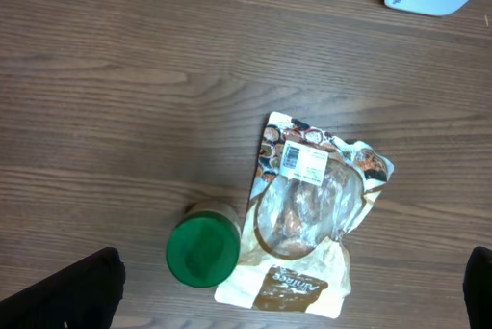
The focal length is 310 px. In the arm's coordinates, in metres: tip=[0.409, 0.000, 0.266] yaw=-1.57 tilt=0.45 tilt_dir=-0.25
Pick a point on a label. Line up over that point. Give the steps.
Label: at (305, 159)
Going straight down, the gripper lands at: (249, 180)
Gap right in the image ≈ 0.059 m
Gap up in the image ≈ 0.025 m
Image right, in the arm's axes = (cos(yaw), sin(yaw)) = (cos(-1.57), sin(-1.57)) = (0.001, -1.000)
Image up, in the arm's axes = (-sin(yaw), cos(yaw)) = (1.000, 0.001)
Move = gap right * image right + gap up * image up = 0.059 * (0.001, -1.000) + 0.025 * (1.000, 0.001) = (0.025, -0.059) m
Target = tip + move = (0.409, 0.000) + (0.025, -0.059) = (0.434, -0.059) m
Length of the move = sqrt(0.025^2 + (-0.059)^2) = 0.064 m
Lined up already (within 0.02 m)? 0.064 >= 0.02, so no
